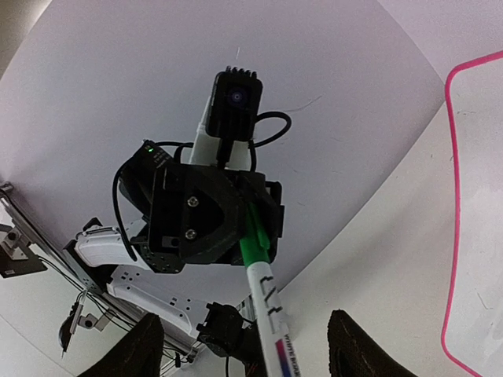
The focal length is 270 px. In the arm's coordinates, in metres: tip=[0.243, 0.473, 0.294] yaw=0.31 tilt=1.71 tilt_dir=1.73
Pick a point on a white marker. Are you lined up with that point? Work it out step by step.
White marker: at (267, 298)
Where the gripper would land, going straight down: below the image
Error right in the image ≈ 0.013 m
Error up in the image ≈ 0.000 m
Image right, in the arm's axes = (cos(yaw), sin(yaw)) = (cos(0.31), sin(0.31)) = (0.952, 0.305)
Image up, in the arm's axes = (-sin(yaw), cos(yaw)) = (-0.305, 0.952)
Move = error right × image right + error up × image up = 0.013 × (0.952, 0.305) + 0.000 × (-0.305, 0.952) = (0.012, 0.004) m
Goal = tip + move = (0.243, 0.473) + (0.012, 0.004) = (0.255, 0.477) m
Length of the move = √(0.012² + 0.004²) = 0.013 m
Lined up (within 0.02 m)? 0.013 < 0.02, so yes
